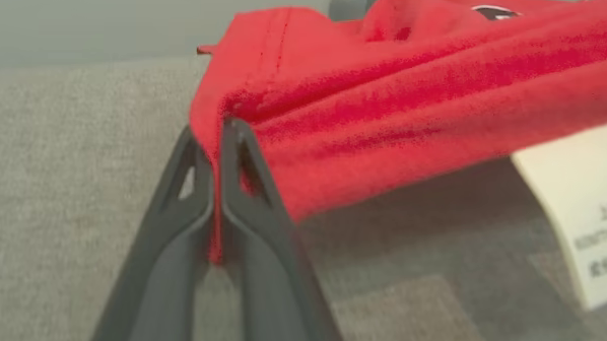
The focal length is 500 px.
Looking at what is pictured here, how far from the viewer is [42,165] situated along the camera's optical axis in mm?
155

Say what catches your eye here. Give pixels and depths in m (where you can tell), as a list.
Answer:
- red garment [465, 65]: 0.127 m
- white label [601, 217]

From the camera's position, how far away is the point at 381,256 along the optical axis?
146 millimetres

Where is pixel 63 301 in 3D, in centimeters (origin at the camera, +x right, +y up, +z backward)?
(-6.1, -3.4, -12.2)

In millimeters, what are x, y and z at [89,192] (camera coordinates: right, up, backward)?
(-67, -8, -150)

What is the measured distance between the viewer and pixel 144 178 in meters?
0.16

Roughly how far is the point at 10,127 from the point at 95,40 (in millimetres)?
354

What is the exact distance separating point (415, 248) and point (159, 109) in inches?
4.03

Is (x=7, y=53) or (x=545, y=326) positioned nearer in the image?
(x=545, y=326)

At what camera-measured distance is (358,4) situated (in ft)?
1.73

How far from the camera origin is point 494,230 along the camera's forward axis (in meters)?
0.16

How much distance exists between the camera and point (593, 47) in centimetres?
13.8

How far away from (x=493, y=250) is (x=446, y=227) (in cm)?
1.3

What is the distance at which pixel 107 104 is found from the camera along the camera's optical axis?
18.6 cm

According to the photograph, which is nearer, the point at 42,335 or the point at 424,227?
the point at 42,335

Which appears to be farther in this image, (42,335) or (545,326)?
(545,326)

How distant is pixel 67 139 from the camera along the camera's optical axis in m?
0.17
